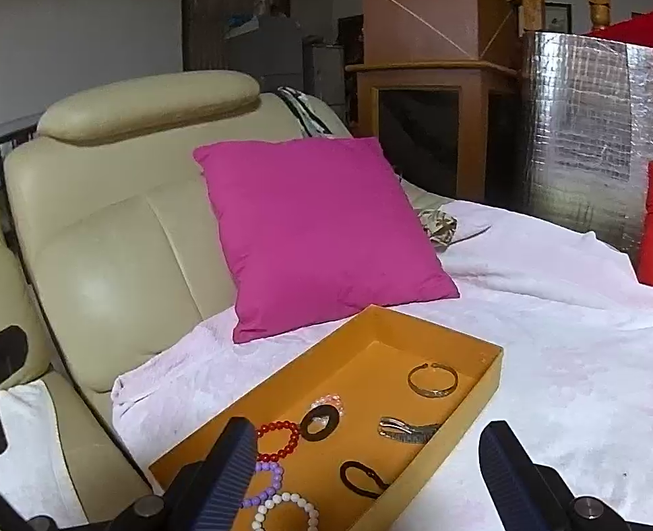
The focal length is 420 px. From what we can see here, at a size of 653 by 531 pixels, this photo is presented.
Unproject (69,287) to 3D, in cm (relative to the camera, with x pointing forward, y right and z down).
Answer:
(58.9, -42.5, 2.3)

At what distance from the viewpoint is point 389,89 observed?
1146 millimetres

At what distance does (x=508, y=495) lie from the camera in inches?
3.09

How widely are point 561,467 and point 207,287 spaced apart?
23.01 inches

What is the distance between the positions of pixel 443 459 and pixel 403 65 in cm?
103.5

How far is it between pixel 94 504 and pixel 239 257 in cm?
41.8

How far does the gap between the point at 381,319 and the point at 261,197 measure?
0.283 metres

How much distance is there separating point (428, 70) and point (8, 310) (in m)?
1.134

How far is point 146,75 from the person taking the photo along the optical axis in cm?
370.5

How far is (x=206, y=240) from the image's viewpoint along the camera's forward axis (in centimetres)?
70.0

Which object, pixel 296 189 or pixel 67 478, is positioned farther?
pixel 296 189

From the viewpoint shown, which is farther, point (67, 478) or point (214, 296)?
point (214, 296)

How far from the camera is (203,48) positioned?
404.8cm

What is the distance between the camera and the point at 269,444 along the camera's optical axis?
0.429 metres

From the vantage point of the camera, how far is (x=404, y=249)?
27.93 inches

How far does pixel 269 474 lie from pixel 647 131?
1187 mm

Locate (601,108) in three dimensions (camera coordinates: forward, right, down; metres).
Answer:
(0.913, 0.745, -0.466)

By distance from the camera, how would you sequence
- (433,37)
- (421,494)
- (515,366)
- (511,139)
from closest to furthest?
(421,494) < (515,366) < (433,37) < (511,139)

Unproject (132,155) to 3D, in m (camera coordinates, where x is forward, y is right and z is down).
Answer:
(0.745, -0.387, -0.225)

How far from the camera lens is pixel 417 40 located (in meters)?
1.031

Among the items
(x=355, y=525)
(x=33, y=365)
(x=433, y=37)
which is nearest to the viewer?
(x=355, y=525)

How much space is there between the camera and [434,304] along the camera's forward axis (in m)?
0.693

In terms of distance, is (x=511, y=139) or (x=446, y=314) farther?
(x=511, y=139)
